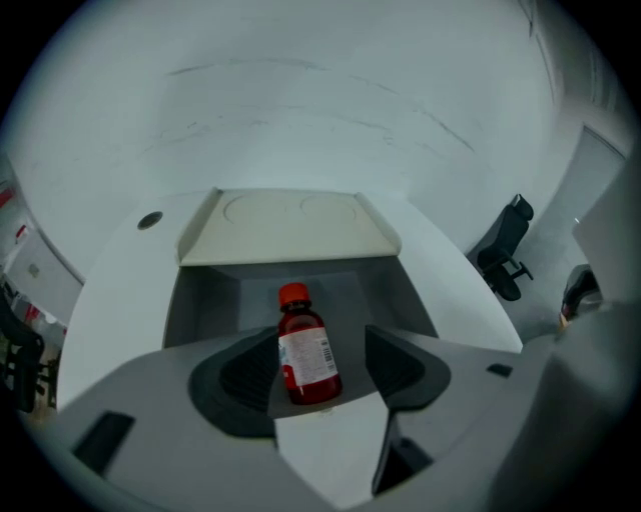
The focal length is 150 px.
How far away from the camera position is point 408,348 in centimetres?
5.2

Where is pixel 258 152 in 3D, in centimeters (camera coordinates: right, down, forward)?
(-15.0, -24.2, 30.0)

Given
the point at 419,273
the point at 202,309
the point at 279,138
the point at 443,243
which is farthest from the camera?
the point at 443,243

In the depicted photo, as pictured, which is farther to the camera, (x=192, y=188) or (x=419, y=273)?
(x=192, y=188)

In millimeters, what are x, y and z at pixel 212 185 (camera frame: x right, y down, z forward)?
(-281, -178, 317)

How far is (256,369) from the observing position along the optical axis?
6.0 cm

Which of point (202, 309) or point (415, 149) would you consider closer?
point (202, 309)

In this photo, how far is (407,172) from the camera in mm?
439

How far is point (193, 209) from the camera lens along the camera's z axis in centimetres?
25.8

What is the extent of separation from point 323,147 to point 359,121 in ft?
0.377

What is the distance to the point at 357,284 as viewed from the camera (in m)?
0.211

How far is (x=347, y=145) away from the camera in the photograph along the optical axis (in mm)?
340

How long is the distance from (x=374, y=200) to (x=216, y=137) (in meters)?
0.443

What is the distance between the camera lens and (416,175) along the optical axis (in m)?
0.455

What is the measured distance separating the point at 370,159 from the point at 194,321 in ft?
1.688

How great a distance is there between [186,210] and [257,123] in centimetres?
24.4

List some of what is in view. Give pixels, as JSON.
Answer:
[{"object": "small red bottle", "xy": [305, 350]}, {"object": "grey box", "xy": [206, 300]}]

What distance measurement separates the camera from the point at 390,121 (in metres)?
0.306
